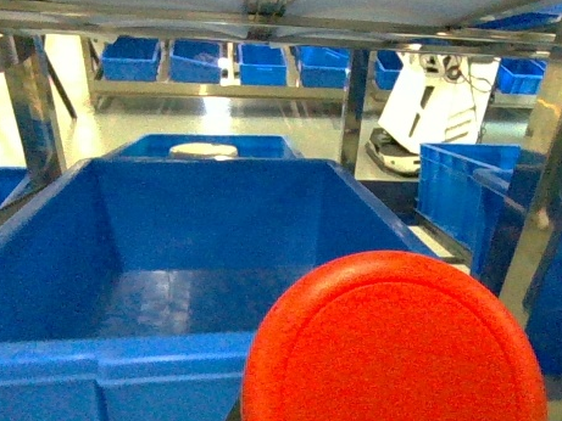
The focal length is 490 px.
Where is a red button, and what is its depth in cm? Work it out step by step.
Position in the image: (394, 396)
Opposite edges: (241, 394), (545, 394)
Apparent size = 545 − 241 = 304 px
True size ≈ 4.0 cm
Depth = focal length × true size ÷ apparent size = 490 × 4.0 ÷ 304 = 6.4 cm
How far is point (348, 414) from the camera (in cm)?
6.2
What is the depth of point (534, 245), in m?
0.392
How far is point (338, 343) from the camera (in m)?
0.063
